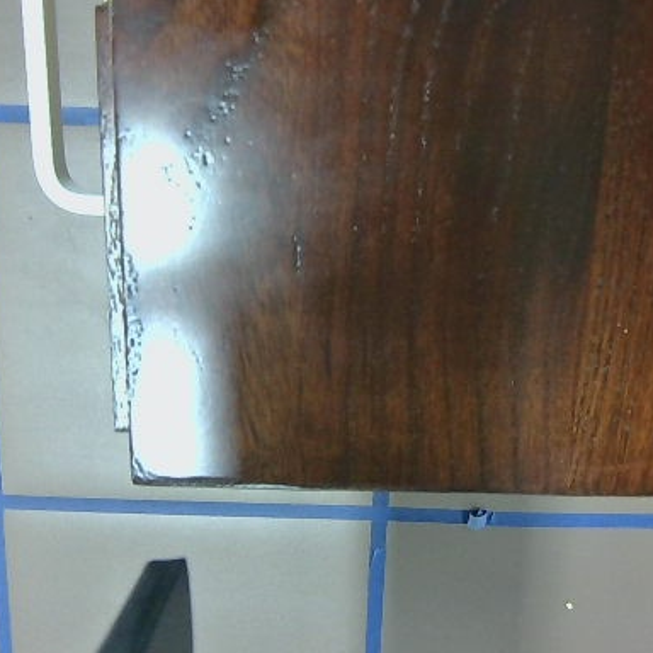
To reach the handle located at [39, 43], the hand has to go left.
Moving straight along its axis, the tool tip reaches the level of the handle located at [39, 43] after 127 mm.
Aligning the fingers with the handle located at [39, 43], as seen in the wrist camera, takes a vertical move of 129 mm up.
